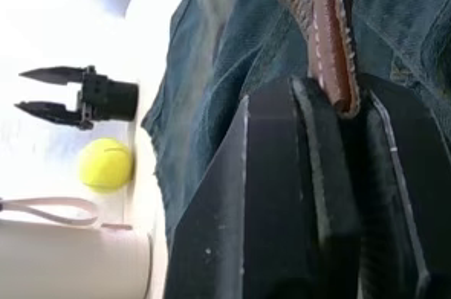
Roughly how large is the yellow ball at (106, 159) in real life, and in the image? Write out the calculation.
True size ≈ 6.3 cm
Opposite edges: (106, 138), (106, 191)
Size in the image = 191 − 138 = 53 px
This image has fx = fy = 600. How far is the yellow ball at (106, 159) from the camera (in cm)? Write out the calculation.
Distance = focal length × true size ÷ size in the image = 600 × 6.3 ÷ 53 = 71.3 cm
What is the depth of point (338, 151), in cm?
7.1
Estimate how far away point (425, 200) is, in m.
0.06
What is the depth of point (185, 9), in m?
0.49
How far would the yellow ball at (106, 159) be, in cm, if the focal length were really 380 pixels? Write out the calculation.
Distance = focal length × true size ÷ size in the image = 380 × 6.3 ÷ 53 = 45.2 cm
